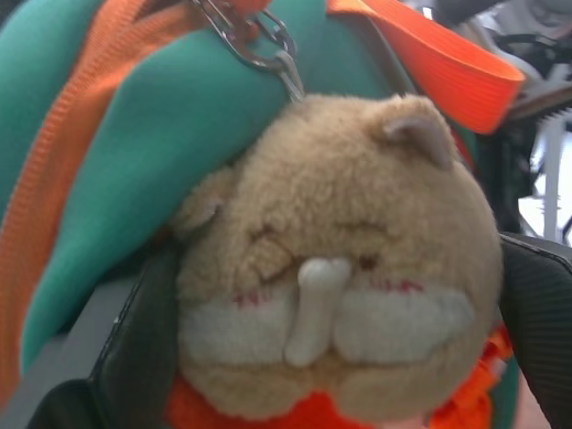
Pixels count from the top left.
Between the surface at (161, 141) and the surface at (282, 279), the distance is 3.2 centimeters.
From the lens, the surface at (161, 141) is about 7.4 centimeters away.
The picture puts the surface at (293, 372) at a depth of 8.1 centimeters.
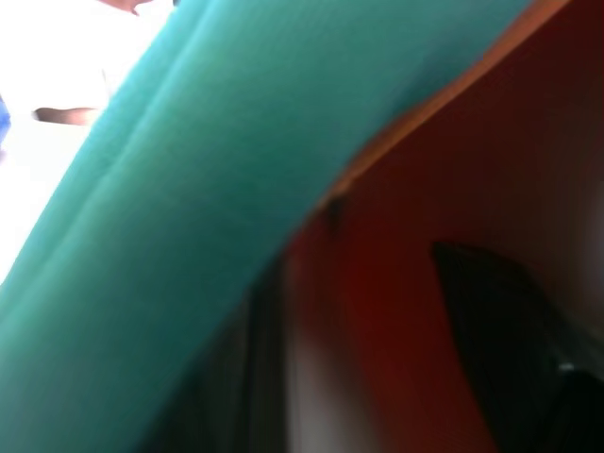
Between the surface at (12, 348) and the surface at (491, 252), the distance is 8.8 centimeters.
From the lens, the surface at (312, 329) is about 8.5 centimeters away.
The picture puts the surface at (491, 252) at a depth of 7.8 centimeters.
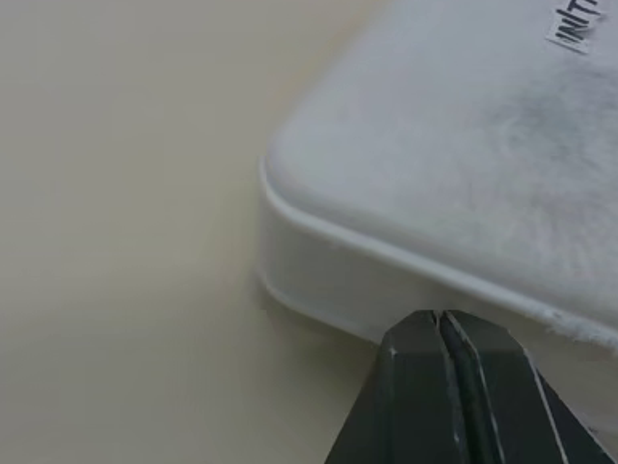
Between the surface at (516, 350) and the surface at (528, 193), the distance is 3.8 centimeters.
From the lens, the surface at (516, 350) is about 7.3 centimeters away.
The picture puts the surface at (504, 219) at a depth of 9.8 centimeters.
